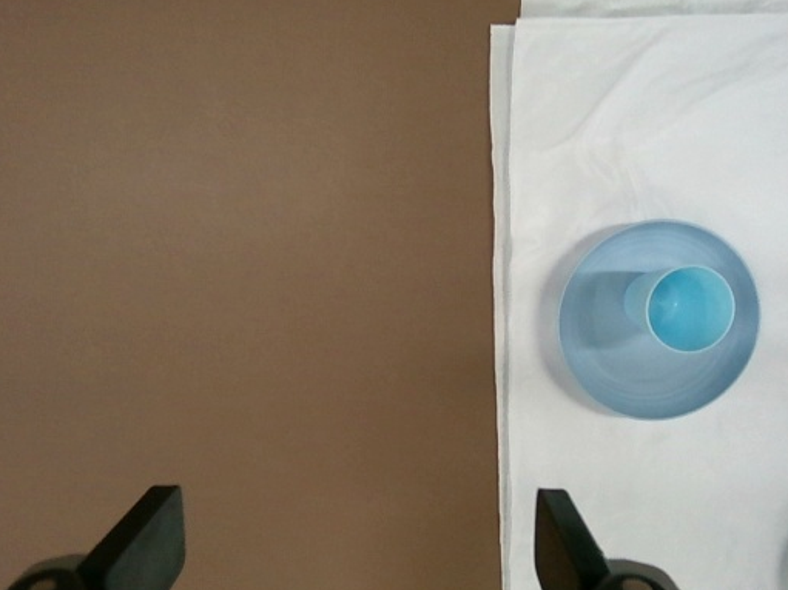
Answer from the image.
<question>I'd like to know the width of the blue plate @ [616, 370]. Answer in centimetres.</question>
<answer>about 21 cm</answer>
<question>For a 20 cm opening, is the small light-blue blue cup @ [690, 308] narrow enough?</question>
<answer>yes</answer>
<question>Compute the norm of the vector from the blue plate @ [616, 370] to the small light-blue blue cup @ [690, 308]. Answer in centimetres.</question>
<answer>about 9 cm</answer>
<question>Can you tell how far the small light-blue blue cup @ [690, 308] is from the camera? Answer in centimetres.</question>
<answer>about 56 cm</answer>
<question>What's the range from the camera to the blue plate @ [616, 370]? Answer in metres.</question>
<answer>about 0.60 m</answer>
